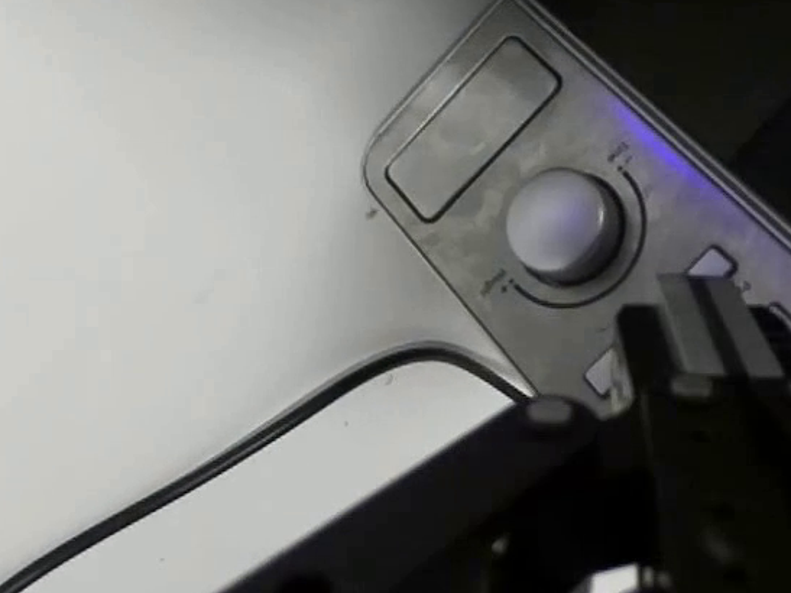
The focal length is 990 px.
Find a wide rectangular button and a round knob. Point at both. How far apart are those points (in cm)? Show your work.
Wide rectangular button: at (475, 130), depth ≈ 29.9 cm
Round knob: at (563, 227), depth ≈ 26.6 cm
Gap across the image ≈ 3.8 cm
Depth gap = 29.9 − 26.6 = 3.3 cm
Total distance = √(gap across the image² + depth gap²) = √(3.8² + 3.3²) = 5.0 cm
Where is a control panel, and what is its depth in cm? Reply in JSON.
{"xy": [693, 204], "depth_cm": 26.3}
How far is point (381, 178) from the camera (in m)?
0.31
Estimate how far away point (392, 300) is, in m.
0.41
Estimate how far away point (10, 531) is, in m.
0.36
